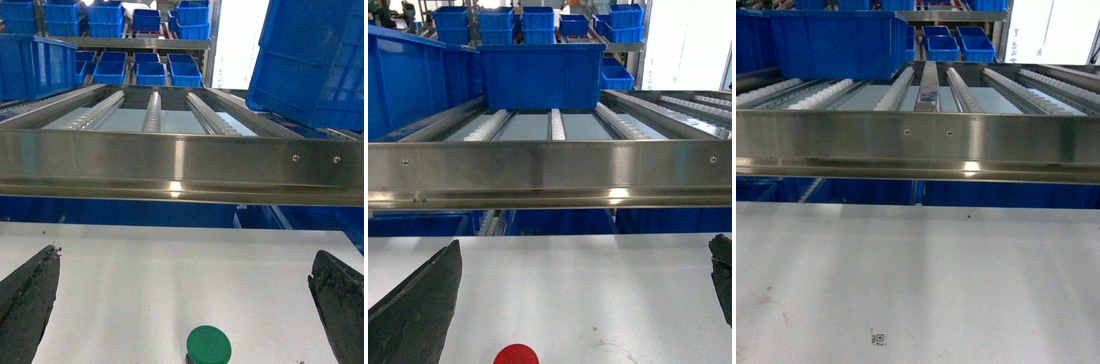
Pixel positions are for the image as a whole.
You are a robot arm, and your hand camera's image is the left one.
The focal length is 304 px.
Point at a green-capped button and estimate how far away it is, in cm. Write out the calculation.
Location: (209, 344)
Edge pixels: (186, 344), (230, 344)
Size in pixels = 230 − 186 = 44 px
Real size ≈ 3.9 cm
Distance from the camera = focal length × real size / size in pixels = 304 × 3.9 / 44 = 26.9 cm
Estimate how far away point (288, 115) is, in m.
0.529
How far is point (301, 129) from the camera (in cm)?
49.6
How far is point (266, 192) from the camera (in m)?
0.456
